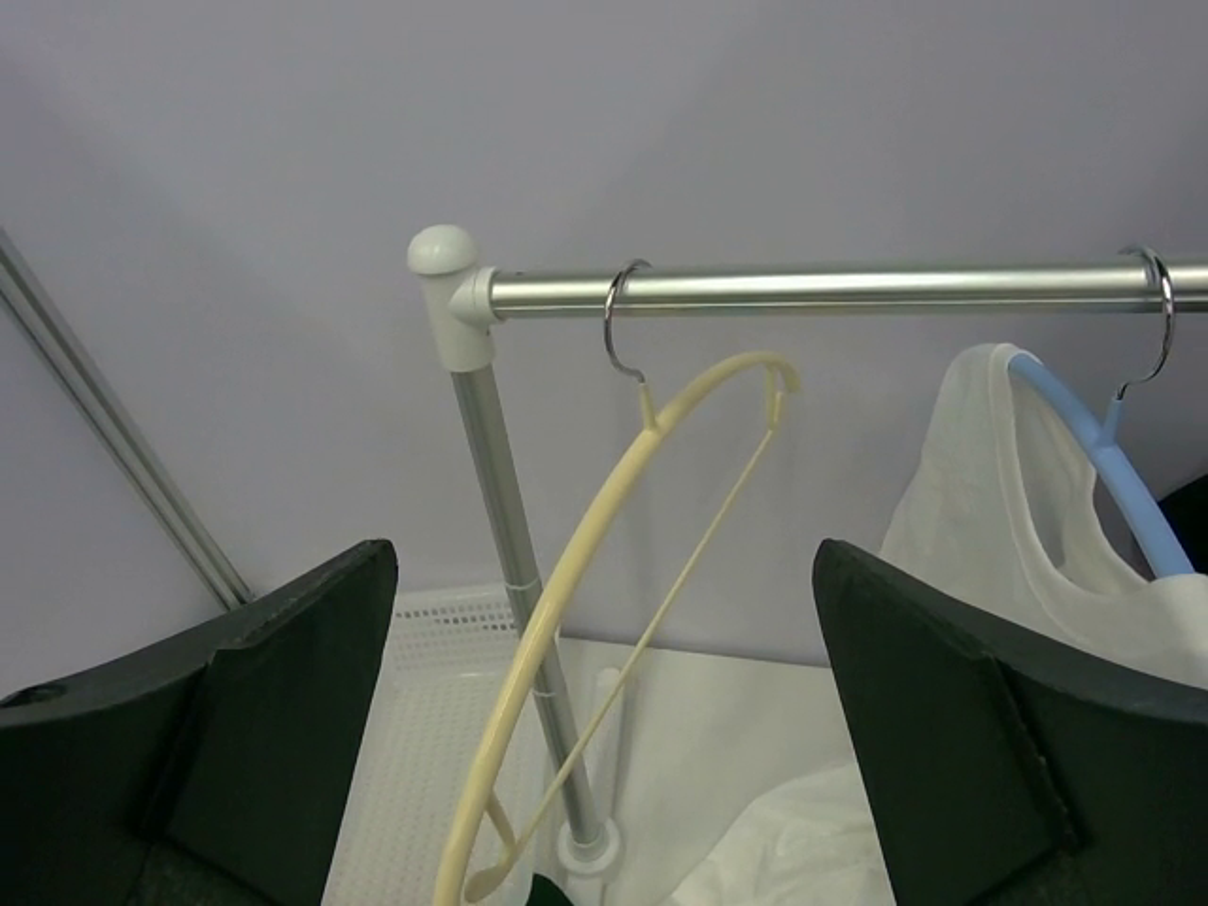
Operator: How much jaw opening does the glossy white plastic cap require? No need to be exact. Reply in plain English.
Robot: The glossy white plastic cap measures 3 cm across.
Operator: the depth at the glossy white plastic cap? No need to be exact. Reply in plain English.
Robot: The depth of the glossy white plastic cap is 30 cm.
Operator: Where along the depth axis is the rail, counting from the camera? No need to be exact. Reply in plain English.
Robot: Looking through the camera, the rail is about 27 cm away.
